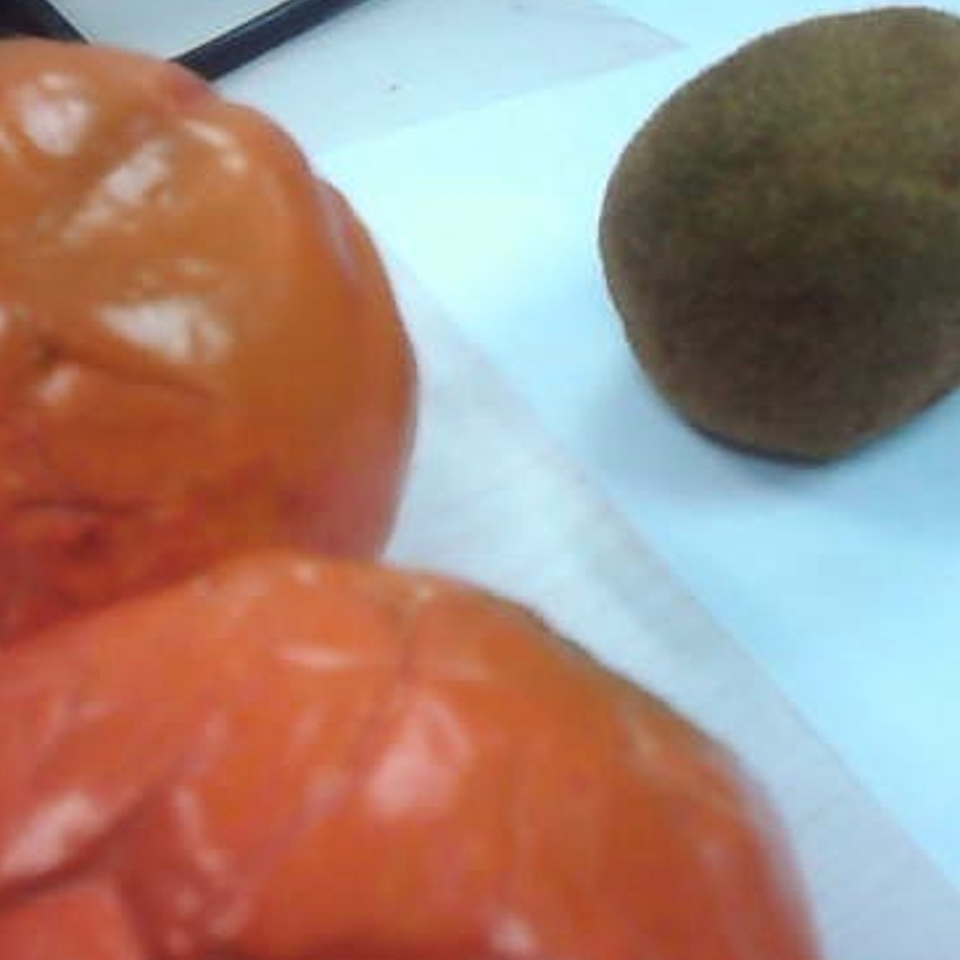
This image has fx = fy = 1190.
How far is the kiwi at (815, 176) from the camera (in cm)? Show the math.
True size ~ 5.6 cm
Edges: (735, 52), (953, 389)
Size in pixels = sqrt((953 - 735)**2 + (389 - 52)**2) = 401 px
Depth = focal length * true size / size in pixels = 1190 * 5.6 / 401 = 16.6 cm
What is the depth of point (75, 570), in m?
0.108
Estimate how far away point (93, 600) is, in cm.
11.0
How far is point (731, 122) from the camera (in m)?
0.159
